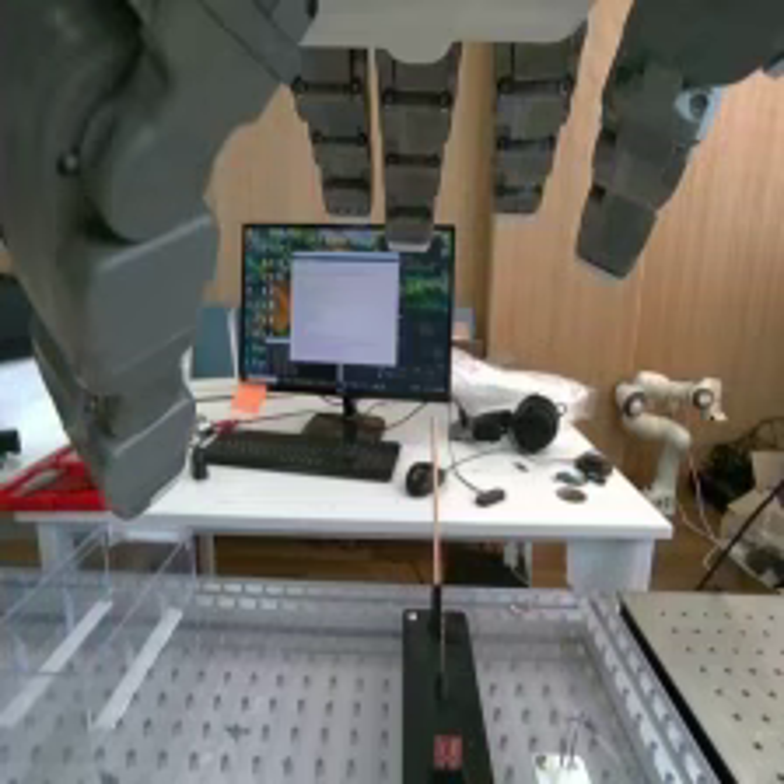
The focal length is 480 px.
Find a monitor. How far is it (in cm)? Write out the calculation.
Pixel: (337, 313)
Endpoints: (244, 308), (450, 315)
Span in the image = sqrt((450 - 244)^2 + (315 - 308)^2) = 206 px
Real span ≈ 52.8 cm
Distance from the camera = focal length * real span / span in the image = 480 * 52.8 / 206 = 123.0 cm
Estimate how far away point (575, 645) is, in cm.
49.4
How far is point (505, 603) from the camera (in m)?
0.547
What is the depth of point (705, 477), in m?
2.970
